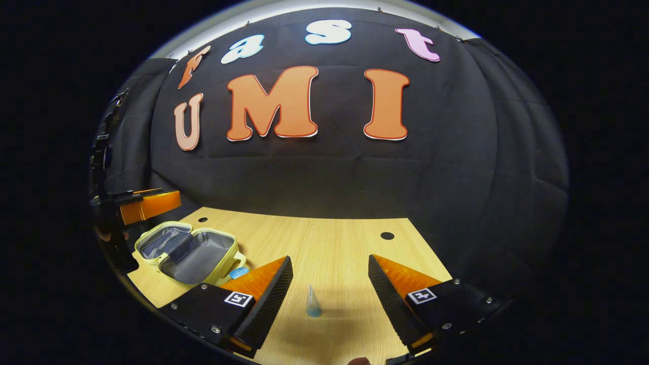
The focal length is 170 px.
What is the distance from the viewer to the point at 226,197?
27.37 inches

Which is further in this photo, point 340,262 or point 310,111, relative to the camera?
point 310,111

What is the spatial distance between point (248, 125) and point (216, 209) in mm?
540

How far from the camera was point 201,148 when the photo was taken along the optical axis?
1.912 feet

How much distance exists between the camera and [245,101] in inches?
19.09

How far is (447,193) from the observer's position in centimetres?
59.1

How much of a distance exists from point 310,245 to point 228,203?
19.11 inches

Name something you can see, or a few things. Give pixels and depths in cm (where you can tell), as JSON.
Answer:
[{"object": "slim blue tube", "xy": [313, 302]}, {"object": "small pale-yellow suitcase", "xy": [187, 251]}, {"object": "wooden table", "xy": [324, 239], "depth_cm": 55.8}]

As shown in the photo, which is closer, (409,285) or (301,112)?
(409,285)

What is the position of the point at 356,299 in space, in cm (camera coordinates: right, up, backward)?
(7.4, -30.0, -29.6)

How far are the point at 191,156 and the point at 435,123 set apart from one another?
3.626ft

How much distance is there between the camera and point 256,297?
0.074 m

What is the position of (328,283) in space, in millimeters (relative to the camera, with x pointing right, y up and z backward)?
(8, -280, -354)

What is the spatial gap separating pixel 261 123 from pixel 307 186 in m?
0.328

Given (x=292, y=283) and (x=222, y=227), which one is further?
(x=222, y=227)

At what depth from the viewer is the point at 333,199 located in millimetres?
654

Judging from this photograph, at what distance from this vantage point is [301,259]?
44.9 centimetres

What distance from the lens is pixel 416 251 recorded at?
1.481 ft
